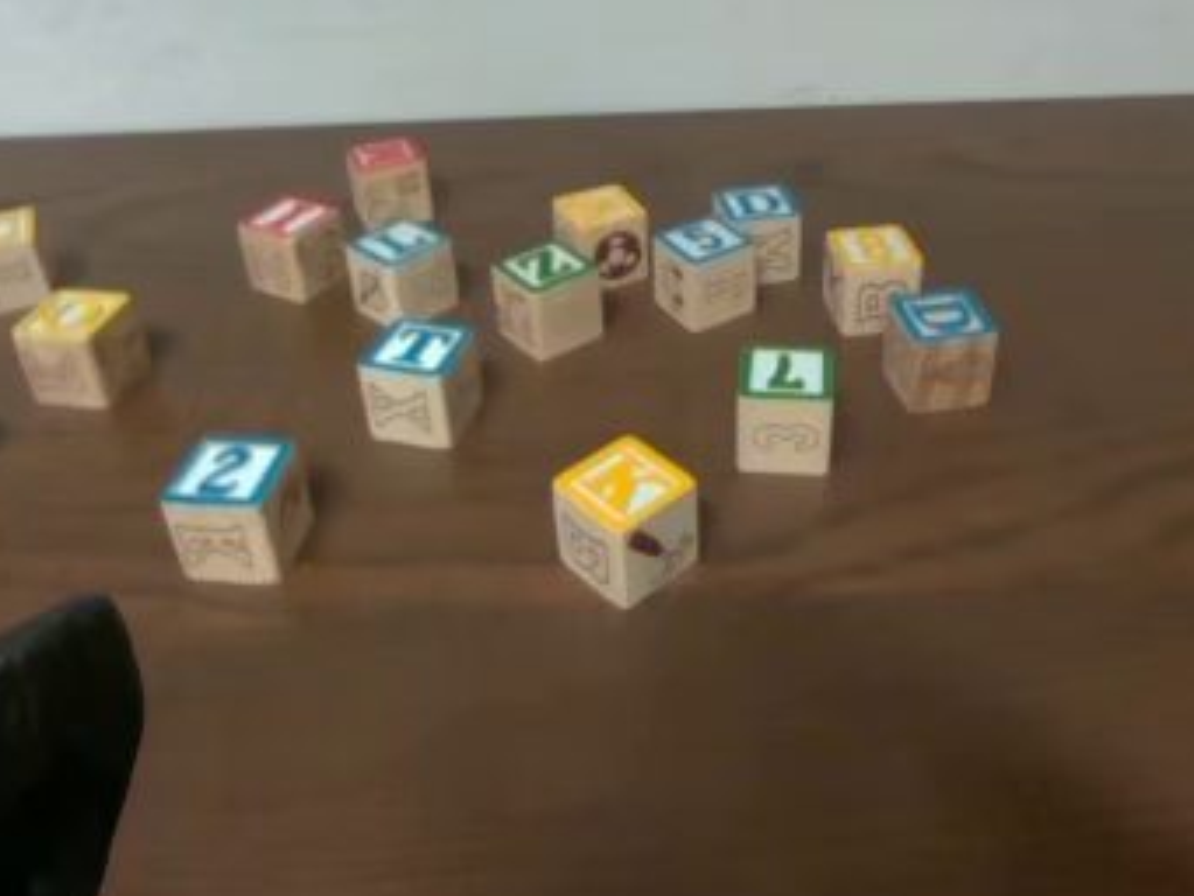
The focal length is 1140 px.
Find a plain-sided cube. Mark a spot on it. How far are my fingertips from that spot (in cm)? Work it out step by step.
Where the fingertips would meet: pixel (697, 702), depth ≈ 9.5 cm
Plain-sided cube: pixel (628, 551), depth ≈ 30.7 cm
Ahead = object depth - fingertip depth = 30.7 - 9.5 = 21.2 cm
Right of the fingertips ≈ -1.9 cm
Down from the fingertips ≈ 3.7 cm
Total distance = √(ahead² + right² + down²) = √(21.2² + (-1.9)² + 3.7²) = 21.6 cm
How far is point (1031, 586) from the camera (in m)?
0.325
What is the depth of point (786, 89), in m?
0.623
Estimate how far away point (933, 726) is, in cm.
28.5
